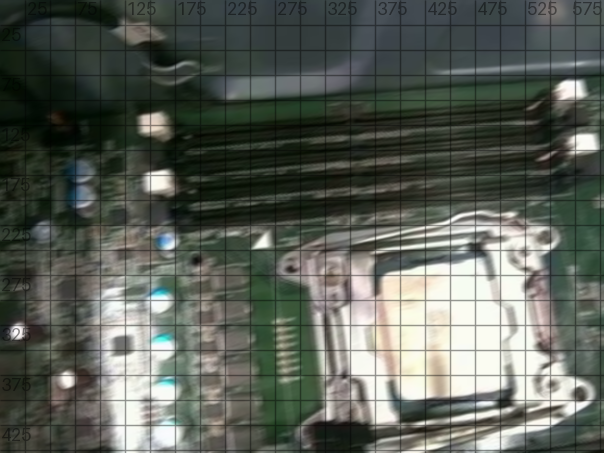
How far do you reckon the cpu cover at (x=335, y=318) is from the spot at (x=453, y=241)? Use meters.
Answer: about 0.050 meters
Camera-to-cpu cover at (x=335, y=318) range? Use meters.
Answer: about 0.175 meters
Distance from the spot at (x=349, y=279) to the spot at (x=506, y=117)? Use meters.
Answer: about 0.088 meters
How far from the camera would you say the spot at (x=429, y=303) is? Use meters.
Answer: about 0.175 meters
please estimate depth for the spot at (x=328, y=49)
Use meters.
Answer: about 0.179 meters
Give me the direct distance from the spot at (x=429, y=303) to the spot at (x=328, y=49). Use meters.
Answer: about 0.092 meters
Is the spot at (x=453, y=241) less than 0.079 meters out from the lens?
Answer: no
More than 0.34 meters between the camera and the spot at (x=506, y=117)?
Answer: no
